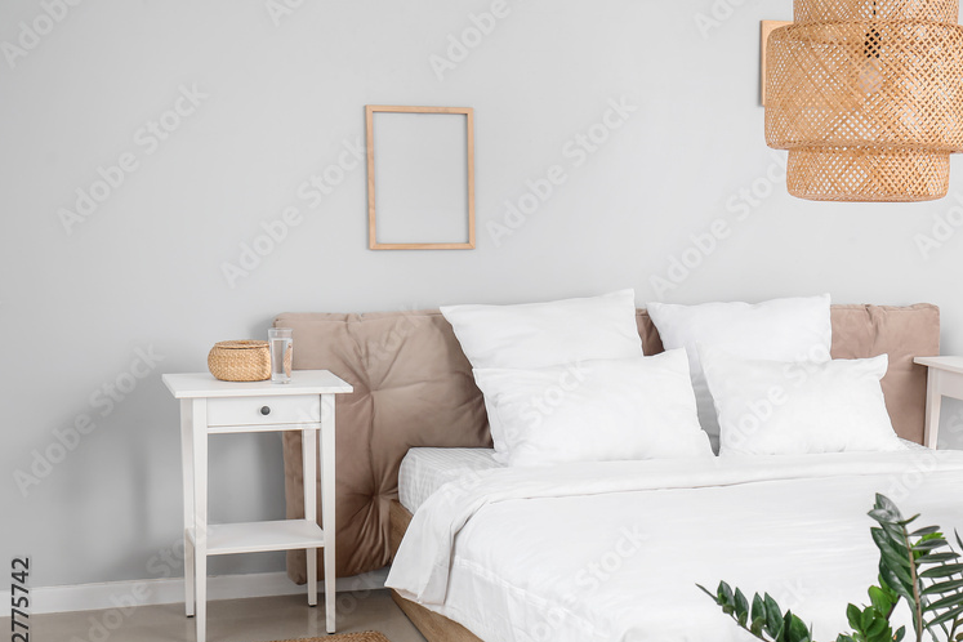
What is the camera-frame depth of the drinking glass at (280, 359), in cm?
341.8
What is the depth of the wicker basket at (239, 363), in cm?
332.2
